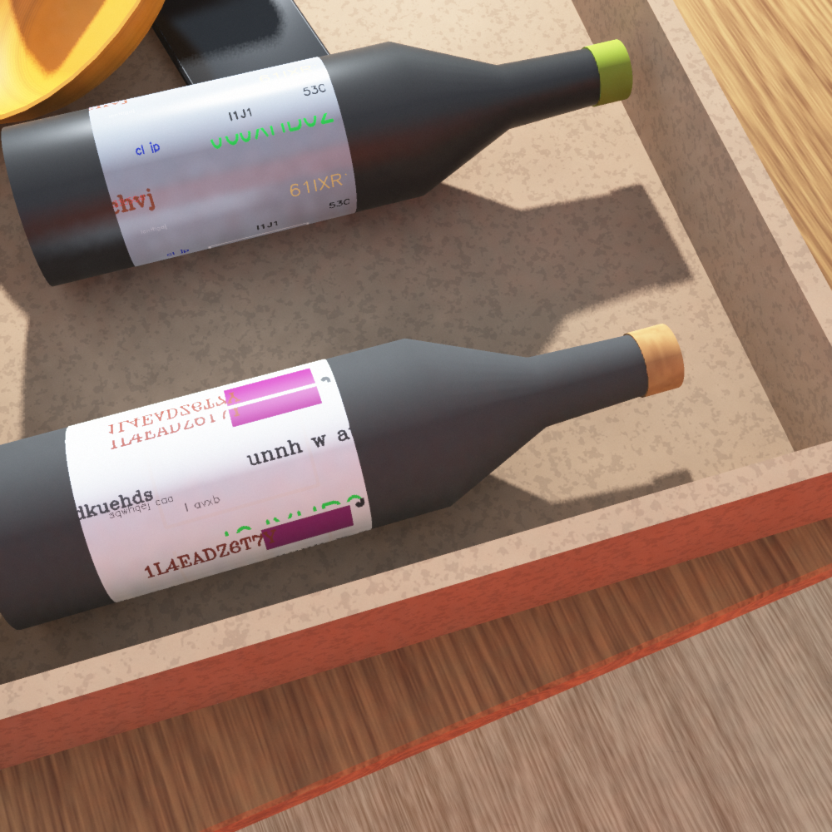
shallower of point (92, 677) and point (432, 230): point (92, 677)
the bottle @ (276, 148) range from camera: 51 cm
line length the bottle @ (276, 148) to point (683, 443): 23 cm
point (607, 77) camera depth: 55 cm
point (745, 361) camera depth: 55 cm
